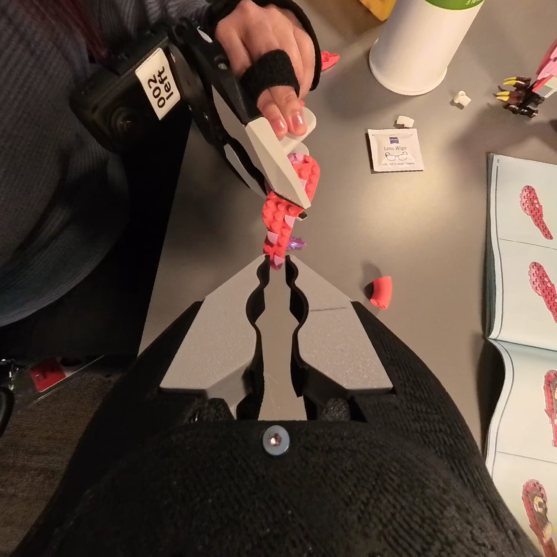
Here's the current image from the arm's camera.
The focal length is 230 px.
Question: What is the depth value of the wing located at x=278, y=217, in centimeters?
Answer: Seen from the camera, the wing located at x=278, y=217 lies at a depth of 16.3 centimeters.

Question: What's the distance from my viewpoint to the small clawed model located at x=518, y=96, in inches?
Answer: In camera coordinates, the small clawed model located at x=518, y=96 has a depth of 9.9 inches.

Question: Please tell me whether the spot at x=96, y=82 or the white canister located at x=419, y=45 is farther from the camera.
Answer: Ranking the spot at x=96, y=82 and the white canister located at x=419, y=45 by depth, the farther comes out as the white canister located at x=419, y=45.

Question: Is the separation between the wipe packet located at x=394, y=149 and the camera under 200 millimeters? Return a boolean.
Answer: false

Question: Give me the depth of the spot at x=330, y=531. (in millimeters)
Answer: The camera sees the spot at x=330, y=531 at a depth of 39 millimeters.

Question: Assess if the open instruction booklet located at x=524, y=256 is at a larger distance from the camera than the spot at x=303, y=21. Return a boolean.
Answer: true

